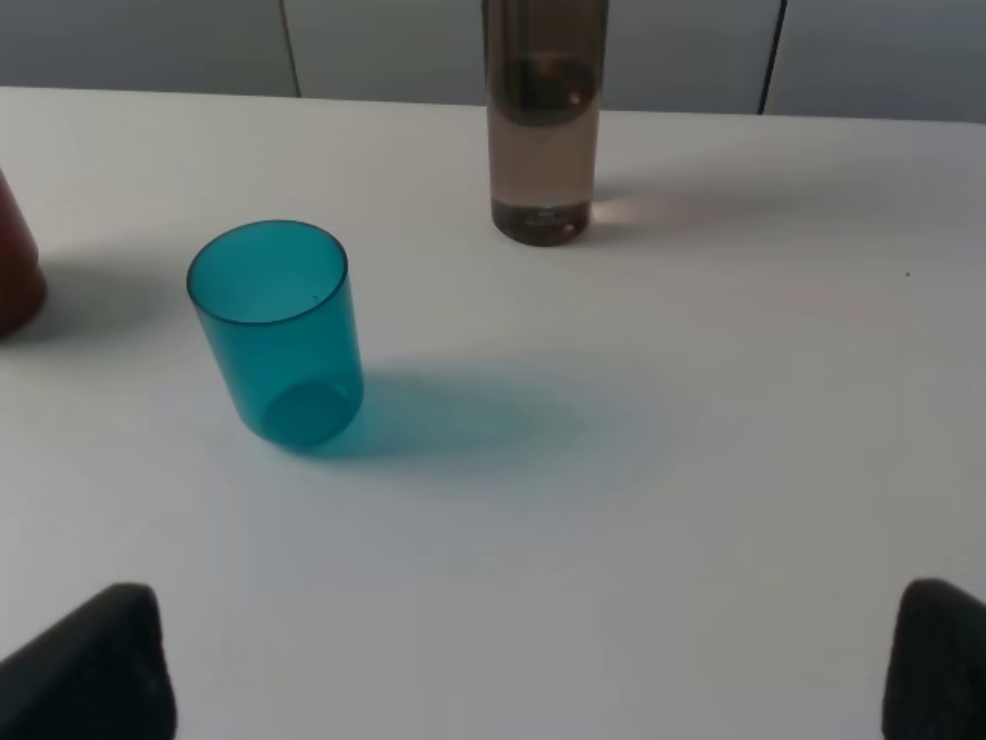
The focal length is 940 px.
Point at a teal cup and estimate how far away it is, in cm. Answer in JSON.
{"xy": [282, 332], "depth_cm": 39.6}
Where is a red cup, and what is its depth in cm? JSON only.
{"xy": [14, 256], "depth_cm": 50.4}
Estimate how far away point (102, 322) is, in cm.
52.3
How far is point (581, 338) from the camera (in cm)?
52.1
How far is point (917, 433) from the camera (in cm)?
47.9
